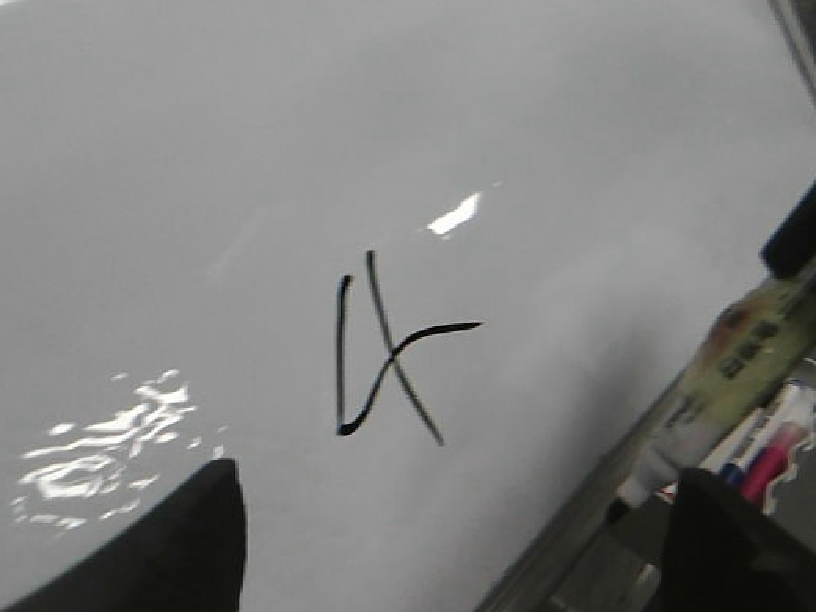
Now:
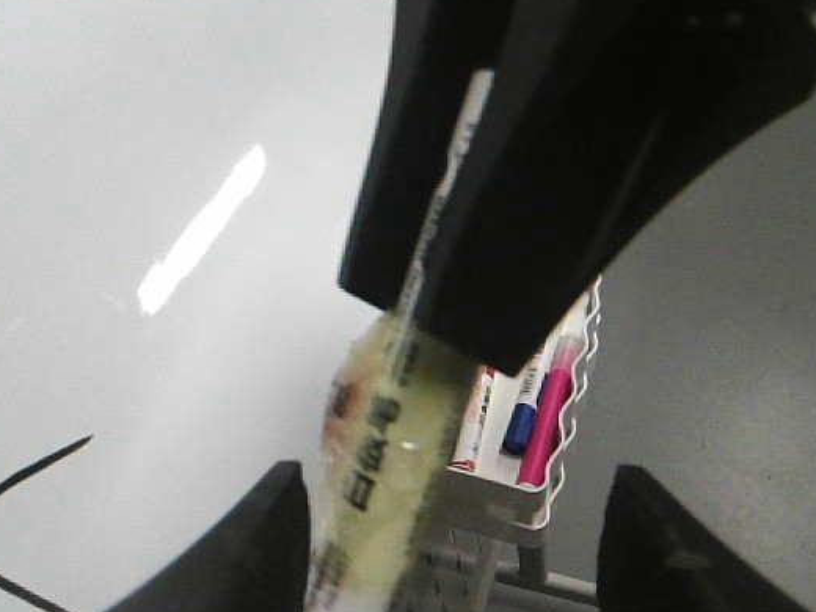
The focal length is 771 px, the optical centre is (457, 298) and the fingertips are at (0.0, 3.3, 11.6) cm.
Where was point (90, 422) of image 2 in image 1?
[488, 314]
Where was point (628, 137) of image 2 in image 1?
out of view
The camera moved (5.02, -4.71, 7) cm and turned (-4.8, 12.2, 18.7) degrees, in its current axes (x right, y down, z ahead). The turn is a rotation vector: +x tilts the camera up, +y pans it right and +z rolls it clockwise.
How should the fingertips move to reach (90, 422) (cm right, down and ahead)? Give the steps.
In image 1: (488, 314)
Lens distortion: small
With the camera's turn undone = (488, 314) rotated by (4.8, -12.2, -18.7) degrees = (318, 266)
Disparity in x = 318 - 90 = 228 px
Pixels from centre = 318 - 457 = -139 px
Depth = (focal length * move right - pixels from centre * move ahead) / disparity = (771 * 5.02 - (-139) * 7) / 228 = (3870.42 - (-973)) / 228 = 4843.42 / 228 = 21.2 cm
Right of the camera = (x - centre x) * depth / focal length = (90 - 457) * 21.2 / 771 = -10.1 cm
Down from the camera = (y - centre y) * depth / focal length = (422 - 298) * 21.2 / 771 = 3.4 cm
Offset = (right, down, depth) - fingertips = (-10.1, 3.4, 21.2) - (0.0, 3.3, 11.6) = (-10.1, 0.1, 9.6) cm
Would closing now pinch that exact spot? no
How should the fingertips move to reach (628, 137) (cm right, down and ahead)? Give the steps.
In image 1: out of view, so can't triangulate
Depth by eye ~ 12.0 cm
Right of the camera = (x - centre x) * depth / focal length = (628 - 457) * 12.0 / 771 = 2.7 cm
Down from the camera = (y - centre y) * depth / focal length = (137 - 298) * 12.0 / 771 = -2.5 cm
Offset = (right, down, depth) - fingertips = (2.7, -2.5, 12.0) - (0.0, 3.3, 11.6) = (2.7, -5.8, 0.4) cm
Would closing now pinch that exact spot? no
